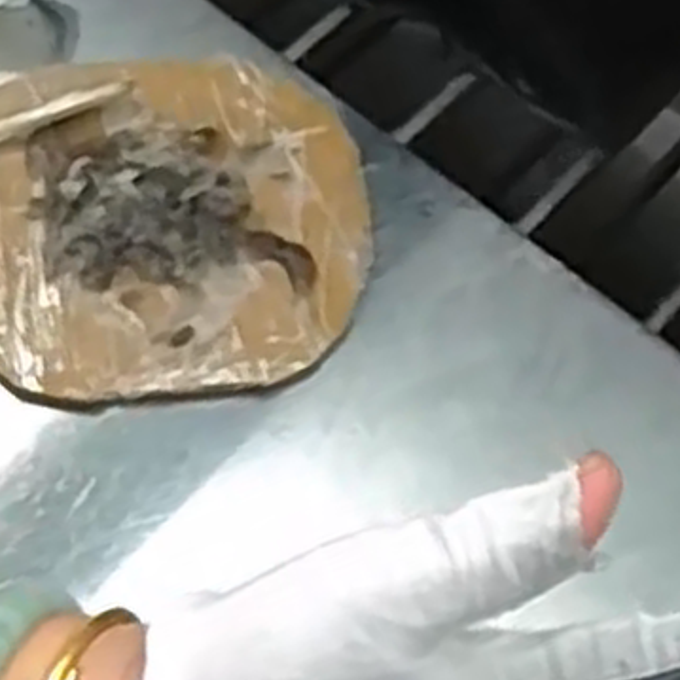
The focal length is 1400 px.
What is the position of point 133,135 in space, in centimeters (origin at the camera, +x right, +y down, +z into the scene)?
(-7.7, -7.7, 51.7)

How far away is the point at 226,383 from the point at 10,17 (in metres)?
0.190

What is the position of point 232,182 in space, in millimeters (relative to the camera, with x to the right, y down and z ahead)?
(-39, -57, 503)

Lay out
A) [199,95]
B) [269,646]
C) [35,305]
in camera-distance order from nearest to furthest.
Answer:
[269,646], [35,305], [199,95]

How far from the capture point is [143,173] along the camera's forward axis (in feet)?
1.657

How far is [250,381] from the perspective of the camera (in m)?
0.482

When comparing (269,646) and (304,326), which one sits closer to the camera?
(269,646)

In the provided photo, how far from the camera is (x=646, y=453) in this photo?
1.646 feet

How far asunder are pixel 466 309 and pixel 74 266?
0.473ft

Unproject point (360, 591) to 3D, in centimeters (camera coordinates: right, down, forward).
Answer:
(0.4, 4.8, 27.7)

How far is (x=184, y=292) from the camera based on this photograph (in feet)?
1.611

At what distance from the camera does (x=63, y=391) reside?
47.3cm

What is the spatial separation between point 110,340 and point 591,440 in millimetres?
173

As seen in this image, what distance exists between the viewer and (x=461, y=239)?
0.526 metres

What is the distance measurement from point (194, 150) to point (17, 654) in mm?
258

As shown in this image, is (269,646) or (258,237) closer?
(269,646)

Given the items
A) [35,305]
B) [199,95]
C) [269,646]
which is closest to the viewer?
[269,646]

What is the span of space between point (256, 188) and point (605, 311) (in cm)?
13.5

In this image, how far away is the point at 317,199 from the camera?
0.519 meters

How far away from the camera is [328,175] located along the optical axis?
1.715 feet

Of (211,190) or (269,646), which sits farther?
(211,190)

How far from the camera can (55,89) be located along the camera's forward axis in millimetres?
523

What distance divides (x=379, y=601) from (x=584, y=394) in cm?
24.9
